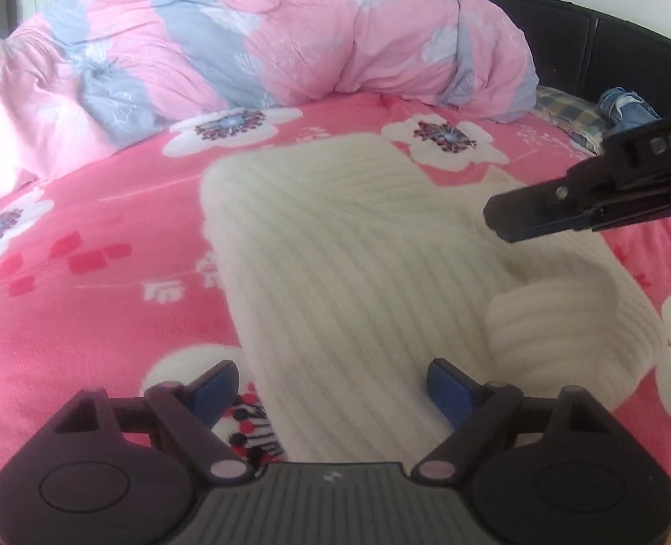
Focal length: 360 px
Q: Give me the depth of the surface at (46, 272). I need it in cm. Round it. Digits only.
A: 31
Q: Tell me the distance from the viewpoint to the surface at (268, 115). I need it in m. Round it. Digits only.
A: 0.63
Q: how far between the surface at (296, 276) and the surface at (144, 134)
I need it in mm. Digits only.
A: 576
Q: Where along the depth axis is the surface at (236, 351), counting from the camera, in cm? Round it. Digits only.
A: 25
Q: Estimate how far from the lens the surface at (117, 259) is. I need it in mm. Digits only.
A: 328
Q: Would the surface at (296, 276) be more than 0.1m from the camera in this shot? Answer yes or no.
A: yes
